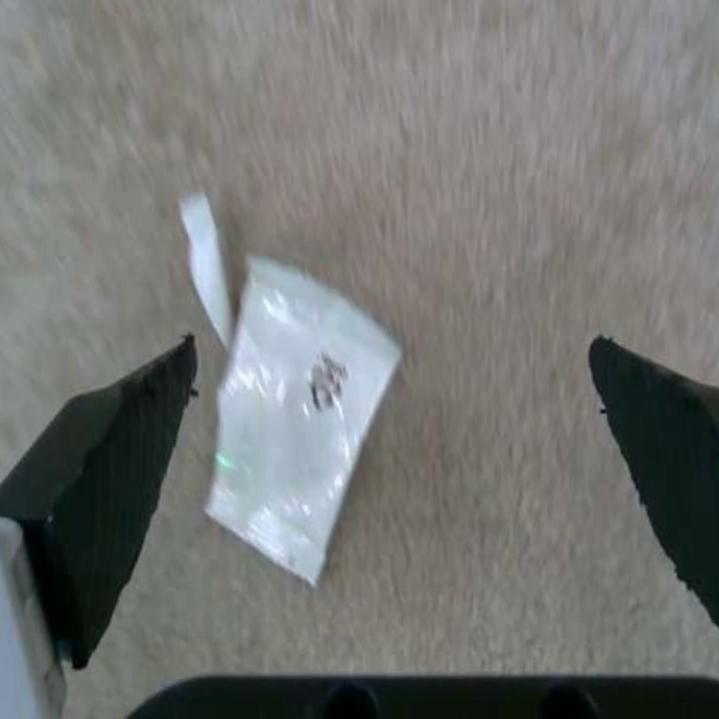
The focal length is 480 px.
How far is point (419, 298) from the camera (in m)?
0.187
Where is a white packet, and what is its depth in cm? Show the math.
Pixel: (314, 362)
Edge pixels: (219, 395), (359, 447)
Size in pixels = √((359 - 219)² + (447 - 395)²) = 149 px
Real size ≈ 5.5 cm
Depth = focal length × real size / size in pixels = 480 × 5.5 / 149 = 17.7 cm
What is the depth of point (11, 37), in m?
0.207
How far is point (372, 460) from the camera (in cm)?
18.3
